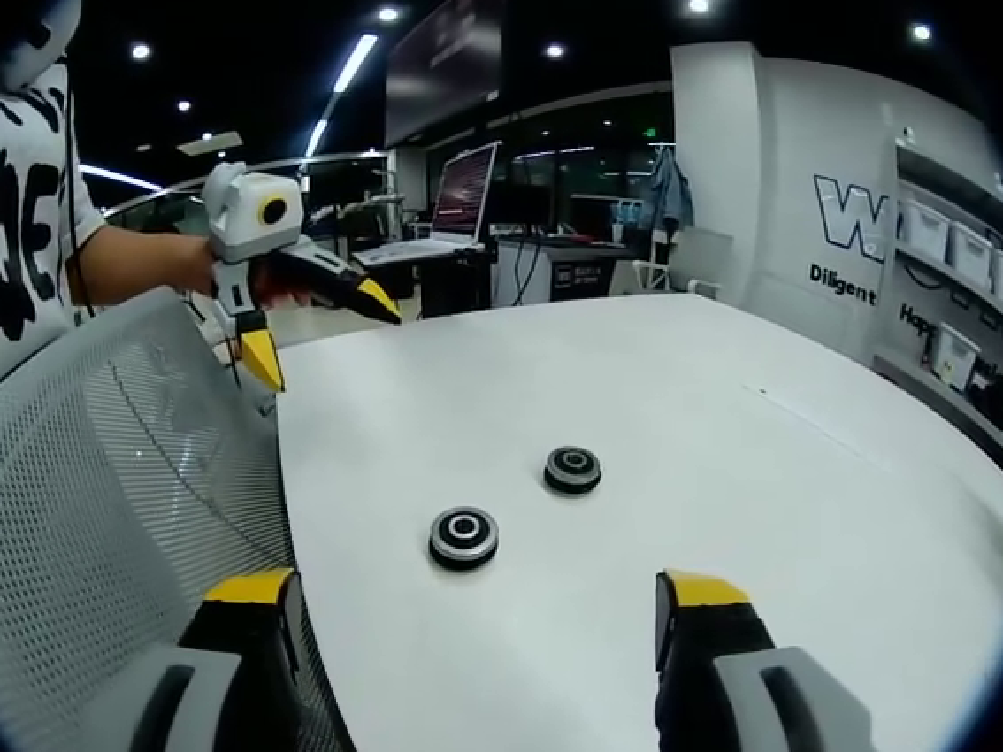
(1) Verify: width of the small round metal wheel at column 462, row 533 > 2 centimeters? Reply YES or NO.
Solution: YES
